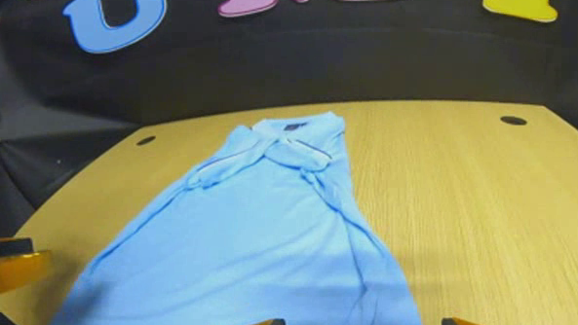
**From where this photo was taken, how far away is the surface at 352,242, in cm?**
27.1 cm

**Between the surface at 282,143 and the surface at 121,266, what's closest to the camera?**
The surface at 121,266

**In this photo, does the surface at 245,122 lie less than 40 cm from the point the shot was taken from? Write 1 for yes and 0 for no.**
0

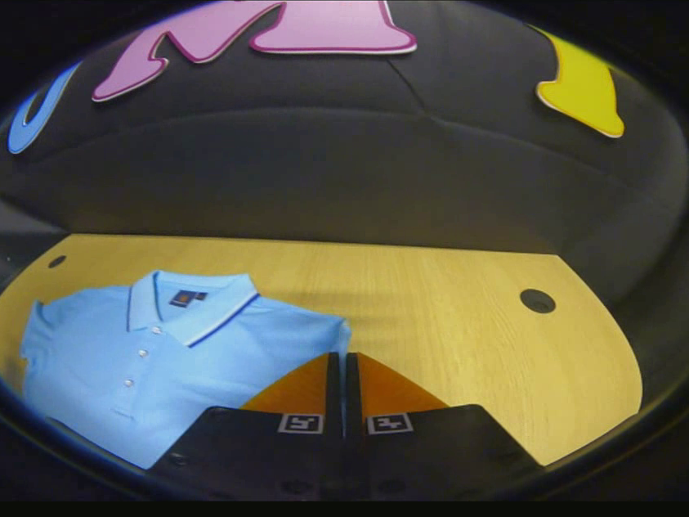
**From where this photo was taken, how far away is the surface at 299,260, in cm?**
33.8 cm

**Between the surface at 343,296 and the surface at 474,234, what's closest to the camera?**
The surface at 343,296

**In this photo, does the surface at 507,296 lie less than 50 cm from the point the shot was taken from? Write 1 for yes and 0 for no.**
1

